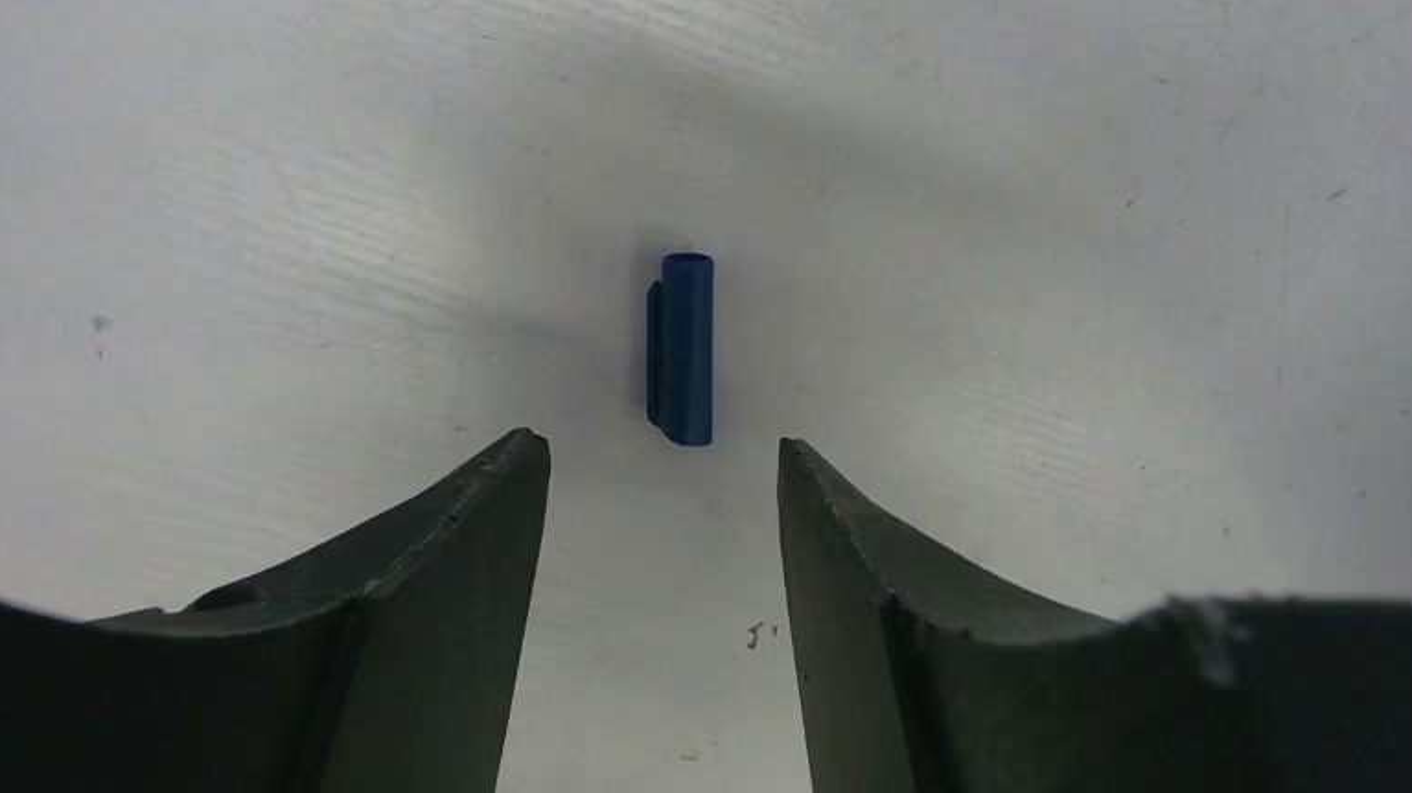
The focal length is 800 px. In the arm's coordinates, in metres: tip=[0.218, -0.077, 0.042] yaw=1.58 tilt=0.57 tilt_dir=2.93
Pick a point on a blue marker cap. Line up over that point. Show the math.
Blue marker cap: at (680, 300)
Spot straight below the gripper: (643, 391)
Offset right in the image ≈ 0.007 m
Offset up in the image ≈ 0.022 m
Image right, in the arm's axes = (cos(yaw), sin(yaw)) = (cos(1.58), sin(1.58)) = (-0.009, 1.000)
Image up, in the arm's axes = (-sin(yaw), cos(yaw)) = (-1.000, -0.009)
Move = offset right × image right + offset up × image up = 0.007 × (-0.009, 1.000) + 0.022 × (-1.000, -0.009) = (-0.022, 0.007) m
Target = tip + move = (0.218, -0.077) + (-0.022, 0.007) = (0.196, -0.070) m
Distance to move = √((-0.022)² + 0.007²) = 0.023 m
Already lined up (within 0.02 m)? 0.023 ≥ 0.02, so no
